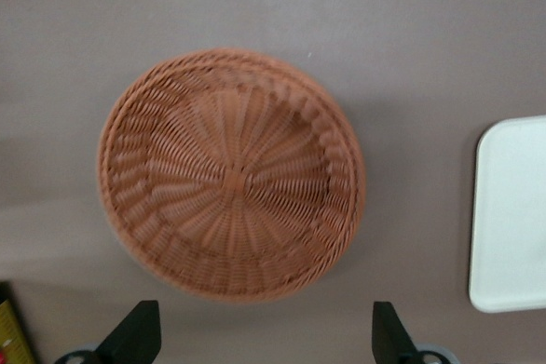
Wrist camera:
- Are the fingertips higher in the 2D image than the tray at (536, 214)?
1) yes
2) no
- 2
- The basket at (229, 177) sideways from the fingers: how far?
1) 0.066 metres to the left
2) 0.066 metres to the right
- 1
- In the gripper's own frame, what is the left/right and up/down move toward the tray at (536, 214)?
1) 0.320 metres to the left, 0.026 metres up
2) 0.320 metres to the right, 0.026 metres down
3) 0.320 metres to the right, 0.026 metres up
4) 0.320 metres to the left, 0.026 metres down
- 2
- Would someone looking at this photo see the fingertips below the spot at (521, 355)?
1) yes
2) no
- 2
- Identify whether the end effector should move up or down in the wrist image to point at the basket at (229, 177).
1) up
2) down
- 1
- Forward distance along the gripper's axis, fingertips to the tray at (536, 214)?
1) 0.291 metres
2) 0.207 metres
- 1
